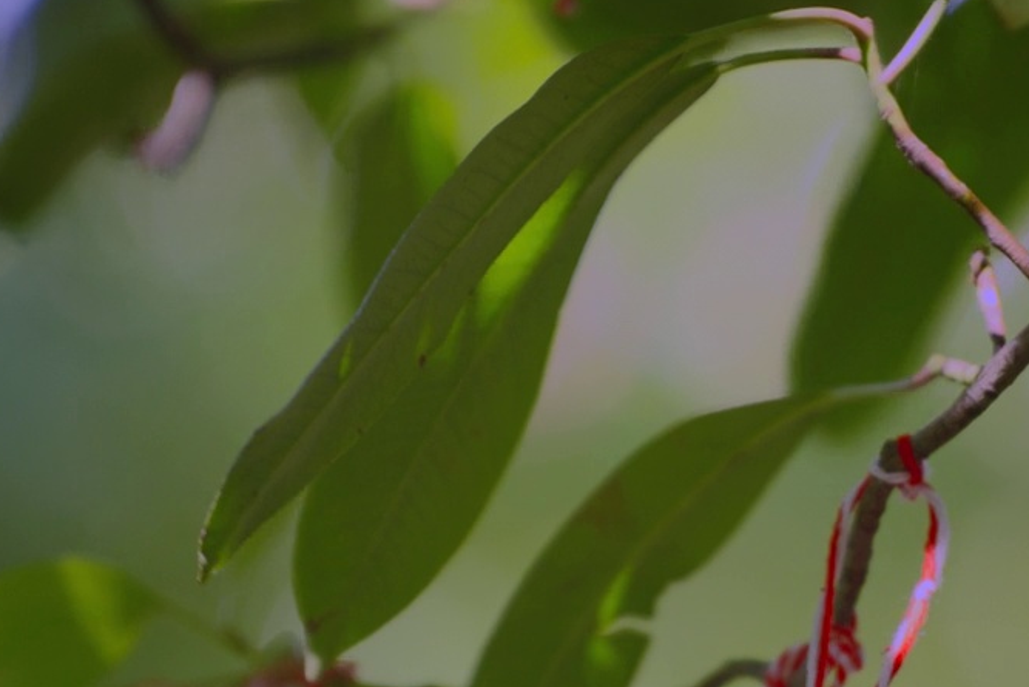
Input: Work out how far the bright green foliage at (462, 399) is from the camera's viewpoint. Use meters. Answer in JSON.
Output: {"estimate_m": 0.385}
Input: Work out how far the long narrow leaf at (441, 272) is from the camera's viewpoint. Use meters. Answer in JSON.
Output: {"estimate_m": 0.313}
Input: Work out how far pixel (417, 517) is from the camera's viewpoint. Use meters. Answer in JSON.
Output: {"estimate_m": 0.386}
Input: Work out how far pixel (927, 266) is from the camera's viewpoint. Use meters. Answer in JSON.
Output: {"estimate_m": 0.463}
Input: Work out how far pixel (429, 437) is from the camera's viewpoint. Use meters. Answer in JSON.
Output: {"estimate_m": 0.384}
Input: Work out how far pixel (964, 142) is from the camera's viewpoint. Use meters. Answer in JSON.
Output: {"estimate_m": 0.449}
